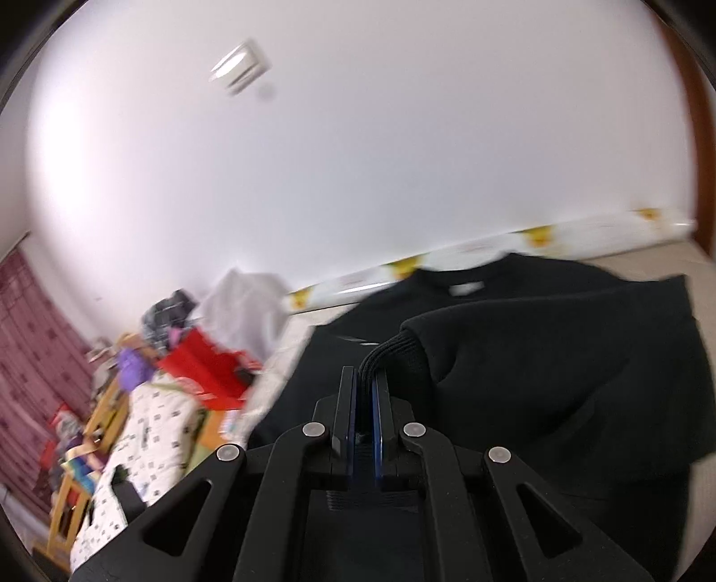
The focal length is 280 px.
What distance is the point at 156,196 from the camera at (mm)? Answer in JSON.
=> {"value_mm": 533}
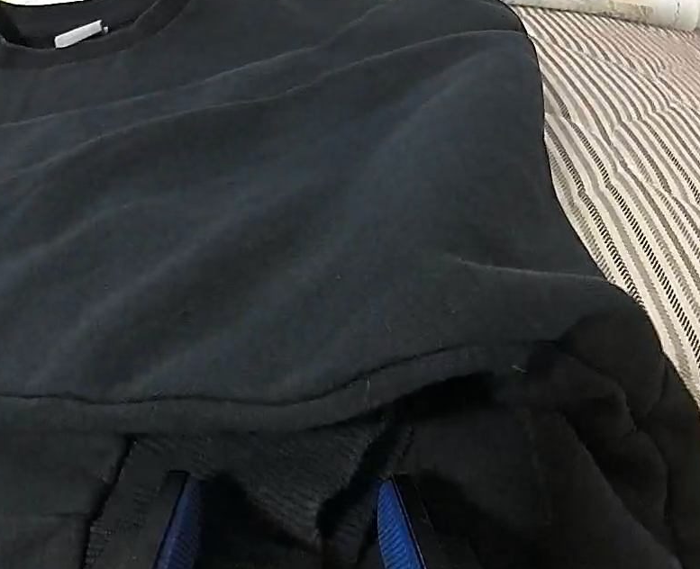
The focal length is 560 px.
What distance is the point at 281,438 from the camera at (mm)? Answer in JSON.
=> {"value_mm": 124}
